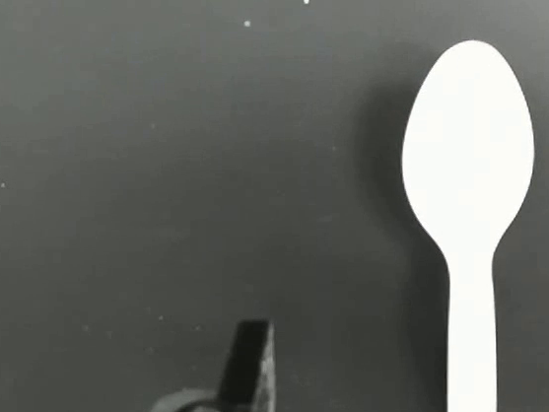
how far is the surface at (x=327, y=139) from the white spoon at (x=470, y=153) in real life
Use cm. Number only. 3.6
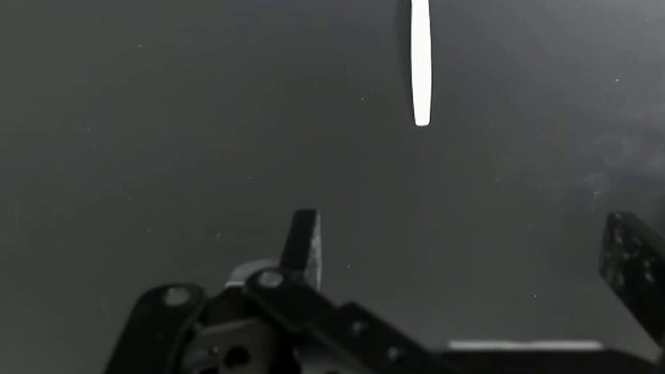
how far is the spoon at (x=421, y=36) from the surface at (x=519, y=18) in real life
Use cm. Number only. 6.8
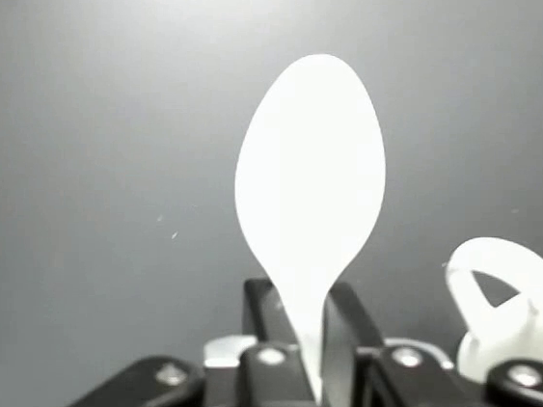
how far is the white spoon at (x=312, y=167) from the surface at (x=500, y=167) in real life
Use cm. Number only. 32.3
